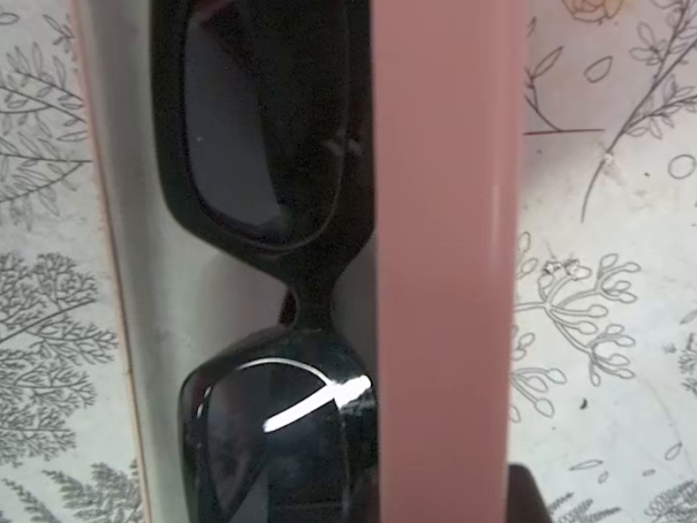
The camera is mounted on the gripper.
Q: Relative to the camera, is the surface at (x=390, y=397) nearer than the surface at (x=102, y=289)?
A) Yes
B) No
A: A
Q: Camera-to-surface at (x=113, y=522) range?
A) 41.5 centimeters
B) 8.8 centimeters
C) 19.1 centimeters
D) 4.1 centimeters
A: C
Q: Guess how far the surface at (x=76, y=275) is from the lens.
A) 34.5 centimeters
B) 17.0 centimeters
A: B
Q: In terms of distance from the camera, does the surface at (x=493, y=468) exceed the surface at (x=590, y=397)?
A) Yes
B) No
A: B
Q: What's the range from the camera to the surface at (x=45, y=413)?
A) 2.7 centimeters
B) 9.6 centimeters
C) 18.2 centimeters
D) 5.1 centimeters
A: C
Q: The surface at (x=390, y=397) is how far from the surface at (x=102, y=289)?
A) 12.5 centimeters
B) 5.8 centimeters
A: A
